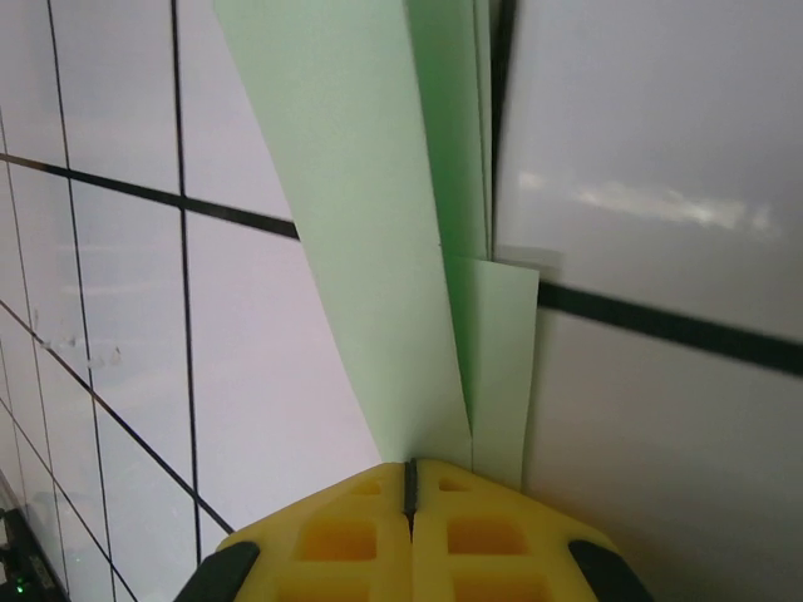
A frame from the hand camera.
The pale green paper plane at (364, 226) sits 1.9 inches from the gripper's fingertips.
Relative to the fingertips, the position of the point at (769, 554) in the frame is lower.
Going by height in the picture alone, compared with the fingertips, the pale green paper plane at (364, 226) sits higher.
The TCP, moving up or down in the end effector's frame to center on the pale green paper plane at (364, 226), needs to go 1.8 inches up.
